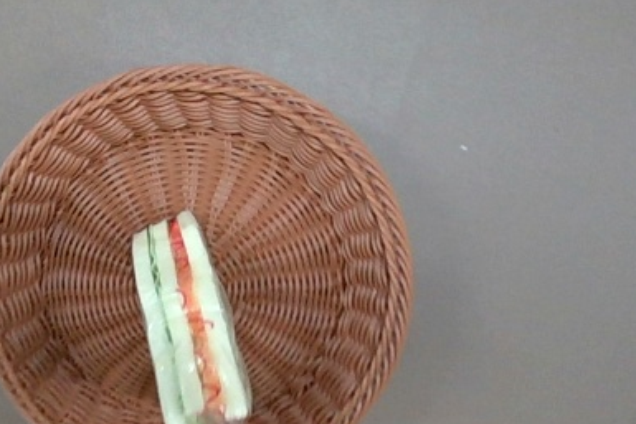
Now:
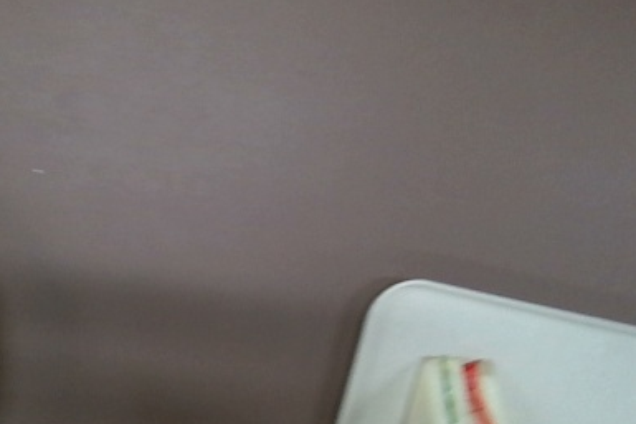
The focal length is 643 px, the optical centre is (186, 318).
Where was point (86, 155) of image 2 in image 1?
[516, 136]
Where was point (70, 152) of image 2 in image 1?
[501, 132]
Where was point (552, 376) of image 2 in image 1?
out of view
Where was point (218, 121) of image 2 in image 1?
out of view
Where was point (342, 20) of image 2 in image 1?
out of view
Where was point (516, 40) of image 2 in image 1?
out of view
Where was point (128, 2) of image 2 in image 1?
out of view
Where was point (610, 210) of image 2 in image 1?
out of view
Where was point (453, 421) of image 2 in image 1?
out of view
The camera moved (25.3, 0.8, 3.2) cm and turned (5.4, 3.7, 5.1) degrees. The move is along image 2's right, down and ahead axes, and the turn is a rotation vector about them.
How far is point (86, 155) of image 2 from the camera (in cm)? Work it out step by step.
Match in image 1: (516, 136)
Lens distortion: small
Without the rotation = (516, 136) rotated by (-5.4, -3.7, -5.1) degrees = (445, 179)
Shift in x = 445 - 86 = 359 px
Pixels from centre = 445 - 186 = 259 px
Depth = (focal length * move right - pixels from centre * move ahead) / shift = (643 * 25.3 - 259 * 3.2) / 359 = (16267.9 - 828.8) / 359 = 15439.1 / 359 = 43.0 cm
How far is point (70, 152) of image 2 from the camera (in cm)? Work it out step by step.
Match in image 1: (501, 132)
Lens distortion: small
Without the rotation = (501, 132) rotated by (-5.4, -3.7, -5.1) degrees = (430, 176)
Shift in x = 430 - 70 = 360 px
Pixels from centre = 430 - 186 = 244 px
Depth = (focal length * move right - pixels from centre * move ahead) / shift = (643 * 25.3 - 244 * 3.2) / 360 = (16267.9 - 780.8) / 360 = 15487.1 / 360 = 43.0 cm
